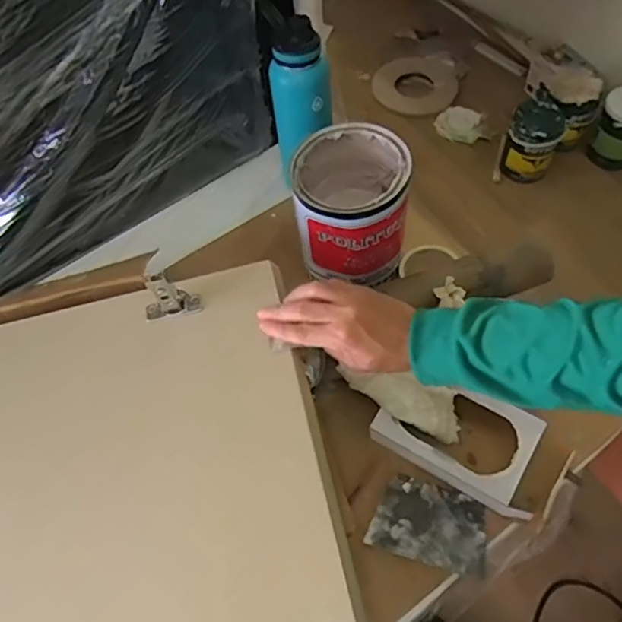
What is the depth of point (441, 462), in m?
0.70
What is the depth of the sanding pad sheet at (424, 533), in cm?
70.3
